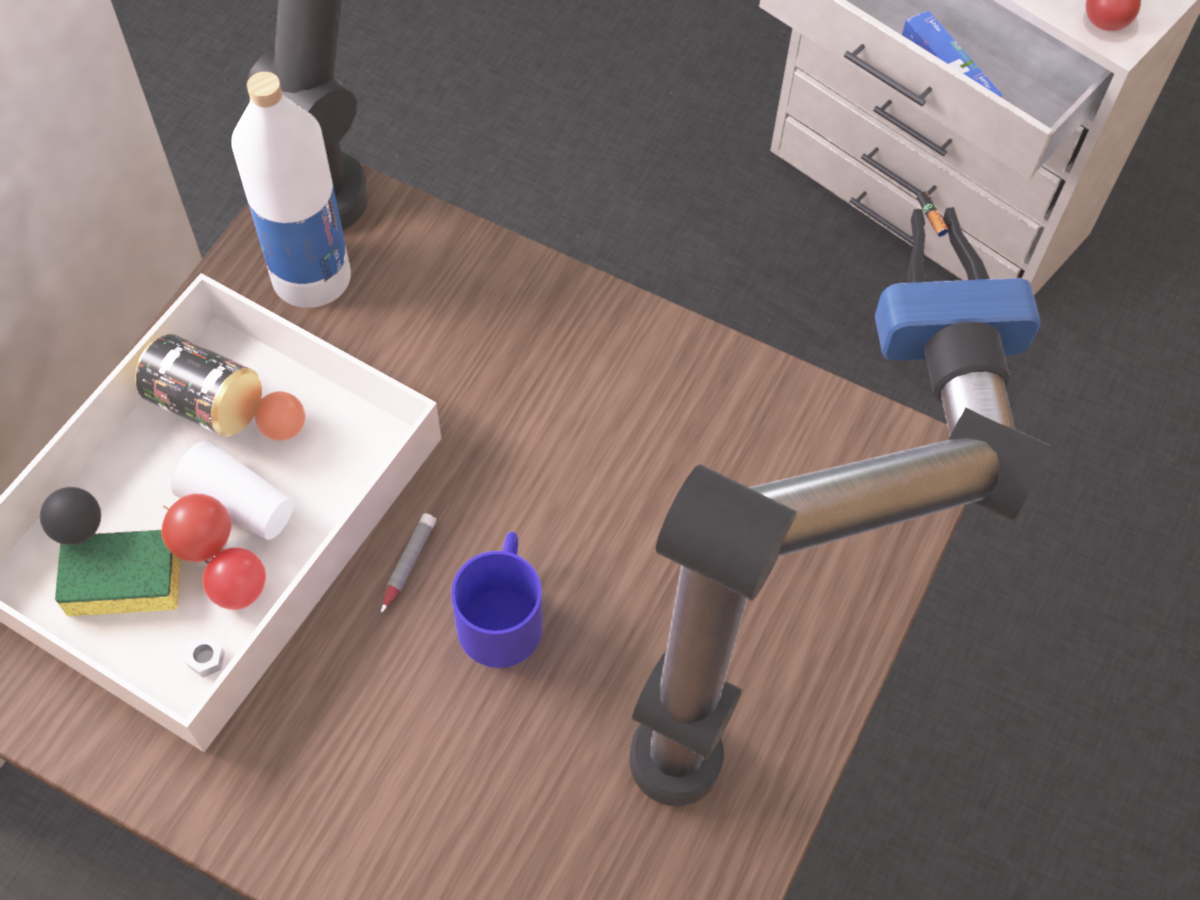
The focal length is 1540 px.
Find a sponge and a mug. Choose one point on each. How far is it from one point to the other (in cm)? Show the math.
Sponge: pixel (117, 574), depth ≈ 149.3 cm
Mug: pixel (498, 606), depth ≈ 152.7 cm
Difference in the image plane ≈ 37.0 cm
Depth difference = 152.7 − 149.3 = 3.4 cm
Total distance = √(difference in the image plane² + depth difference²) = √(37.0² + 3.4²) = 37.2 cm
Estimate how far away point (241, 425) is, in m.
1.565
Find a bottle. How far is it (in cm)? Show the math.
Position in the image: (291, 196)
Opposite edges: (248, 199), (331, 179)
Apparent span = √((331 − 248)² + (199 − 179)²) = 85 px
Actual span ≈ 8.5 cm
Depth = focal length × actual span / apparent span = 1540 × 8.5 / 85 = 154.0 cm
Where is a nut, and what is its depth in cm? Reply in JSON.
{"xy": [202, 647], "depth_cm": 149.2}
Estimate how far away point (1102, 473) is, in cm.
263.9
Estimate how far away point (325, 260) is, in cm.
163.7
